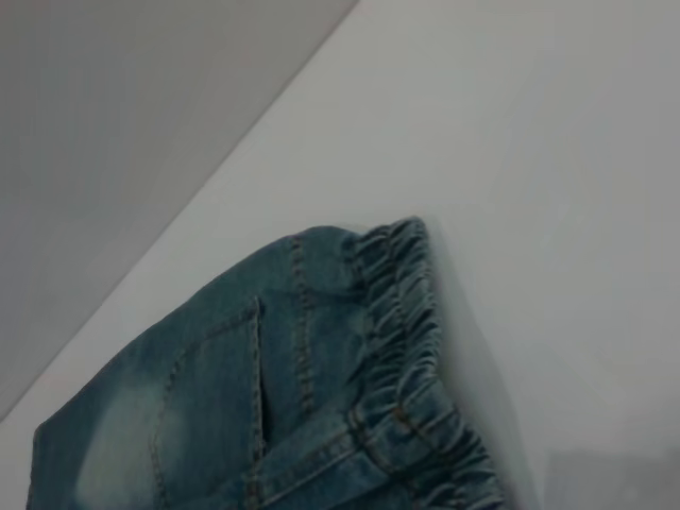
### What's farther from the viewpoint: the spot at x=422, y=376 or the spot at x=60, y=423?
the spot at x=60, y=423

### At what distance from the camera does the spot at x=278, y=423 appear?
363 millimeters

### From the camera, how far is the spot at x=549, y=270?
270 millimeters

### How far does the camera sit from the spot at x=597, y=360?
242 millimeters

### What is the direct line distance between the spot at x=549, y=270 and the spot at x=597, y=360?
44 millimeters

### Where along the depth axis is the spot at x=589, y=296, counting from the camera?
253 millimeters

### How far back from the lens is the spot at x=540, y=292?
270 millimeters

